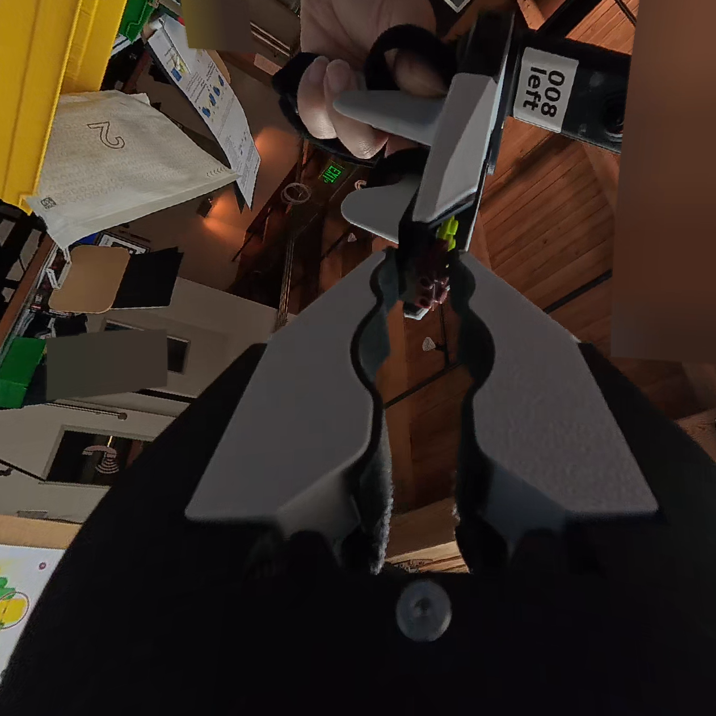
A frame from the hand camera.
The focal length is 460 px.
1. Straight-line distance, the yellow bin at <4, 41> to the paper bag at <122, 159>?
20.1 cm.
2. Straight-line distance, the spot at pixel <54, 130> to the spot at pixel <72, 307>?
177.3 cm.
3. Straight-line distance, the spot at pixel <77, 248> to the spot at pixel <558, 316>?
274.5 cm.
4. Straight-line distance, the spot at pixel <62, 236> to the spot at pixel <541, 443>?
60.0 cm.
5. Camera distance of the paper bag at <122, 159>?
59.6 cm.
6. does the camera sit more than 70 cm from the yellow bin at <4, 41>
No.
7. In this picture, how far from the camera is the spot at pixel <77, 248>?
224.7 cm.
